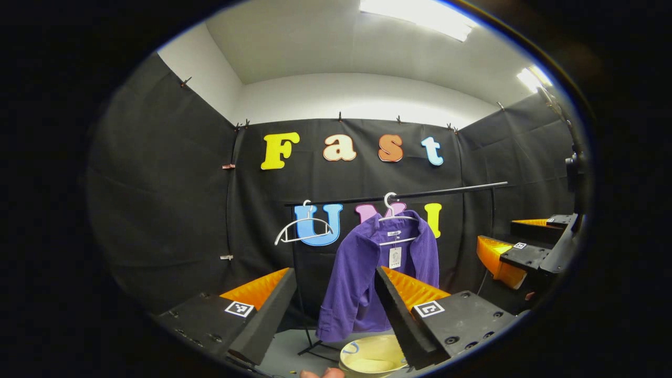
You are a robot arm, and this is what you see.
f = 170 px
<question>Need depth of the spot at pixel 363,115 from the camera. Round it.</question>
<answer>Its depth is about 133 cm.</answer>
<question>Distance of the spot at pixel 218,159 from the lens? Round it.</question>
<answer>Its depth is about 95 cm.</answer>
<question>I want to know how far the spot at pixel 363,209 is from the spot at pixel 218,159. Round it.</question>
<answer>The distance is about 109 cm.</answer>
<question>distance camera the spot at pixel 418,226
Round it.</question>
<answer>56 cm or so.</answer>
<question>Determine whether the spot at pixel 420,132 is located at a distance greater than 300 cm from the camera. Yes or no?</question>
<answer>No</answer>
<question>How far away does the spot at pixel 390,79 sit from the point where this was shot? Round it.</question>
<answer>I'd say 176 cm.</answer>
